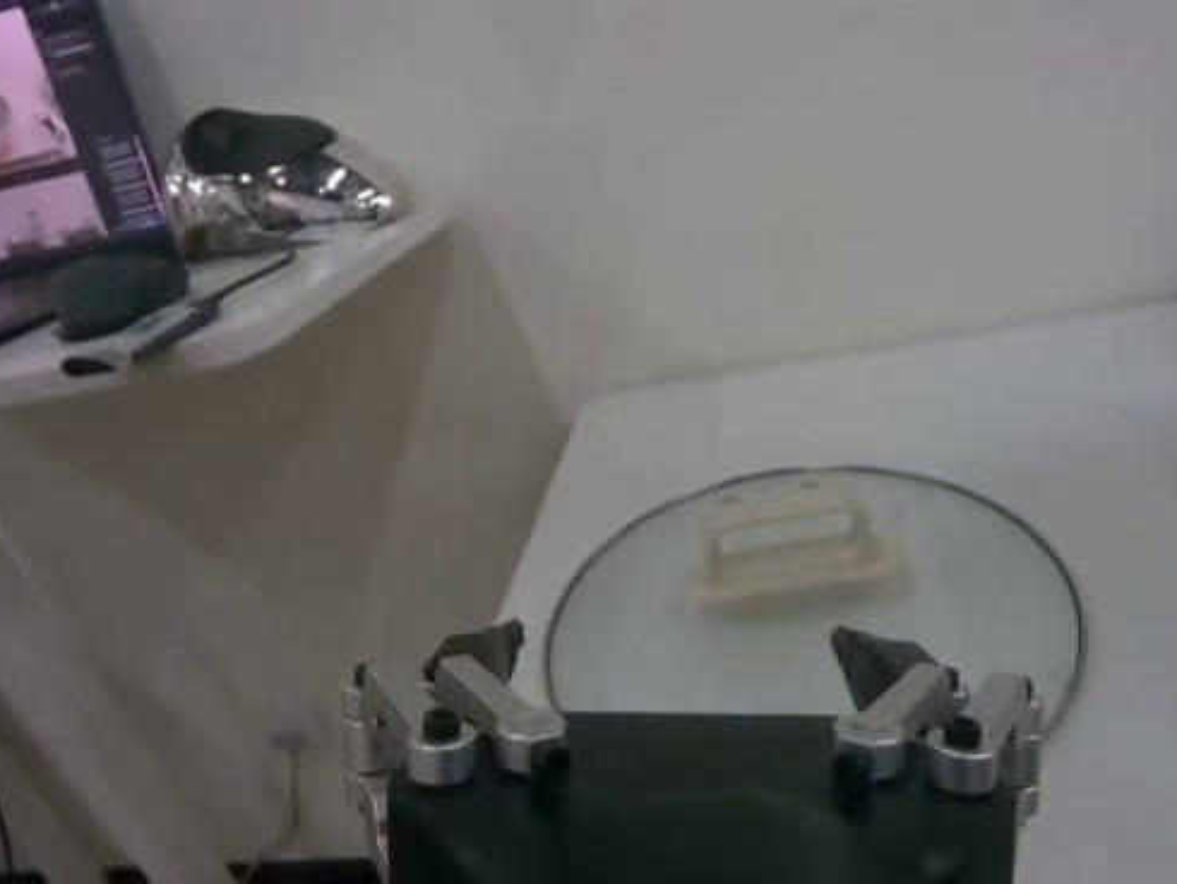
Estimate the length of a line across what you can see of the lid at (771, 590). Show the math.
True size ≈ 28.4 cm
Edges: (569, 585), (1076, 598)
Apparent size = √((1076 - 569)² + (598 - 585)²) = 507 px
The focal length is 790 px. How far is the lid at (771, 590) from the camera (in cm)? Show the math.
Distance = focal length × true size / apparent size = 790 × 28.4 / 507 = 44.3 cm
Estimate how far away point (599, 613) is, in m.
0.467
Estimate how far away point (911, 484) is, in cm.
51.5
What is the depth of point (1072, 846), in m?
0.293
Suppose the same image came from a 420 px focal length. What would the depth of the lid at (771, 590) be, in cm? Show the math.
Distance = focal length × true size / apparent size = 420 × 28.4 / 507 = 23.5 cm
